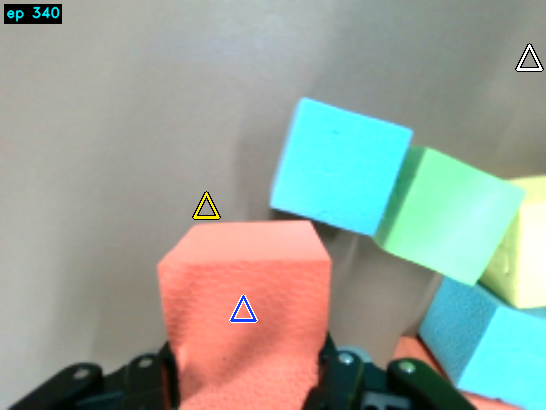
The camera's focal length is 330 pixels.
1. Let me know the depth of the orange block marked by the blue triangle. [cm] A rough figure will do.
12 cm.
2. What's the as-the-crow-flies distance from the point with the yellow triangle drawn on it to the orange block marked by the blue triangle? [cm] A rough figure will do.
13 cm.
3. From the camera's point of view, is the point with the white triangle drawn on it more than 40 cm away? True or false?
False.
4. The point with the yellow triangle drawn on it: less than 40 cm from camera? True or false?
True.
